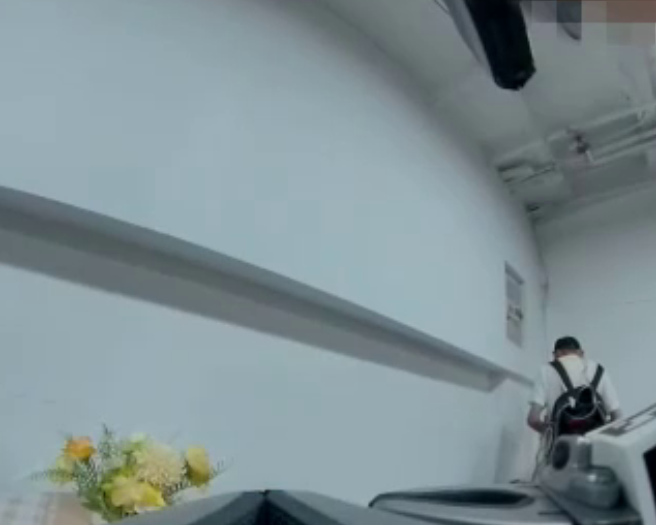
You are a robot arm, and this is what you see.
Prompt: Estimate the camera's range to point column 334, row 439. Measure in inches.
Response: 40.6 inches, roughly.

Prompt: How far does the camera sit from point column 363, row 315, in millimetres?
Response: I'd say 1177 millimetres.

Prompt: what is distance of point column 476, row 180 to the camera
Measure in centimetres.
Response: Around 191.6 centimetres.

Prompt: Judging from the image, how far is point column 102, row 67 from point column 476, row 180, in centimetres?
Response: About 193.8 centimetres.

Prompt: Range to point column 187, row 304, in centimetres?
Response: Maybe 86.9 centimetres.

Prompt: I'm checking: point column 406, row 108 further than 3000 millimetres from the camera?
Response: no

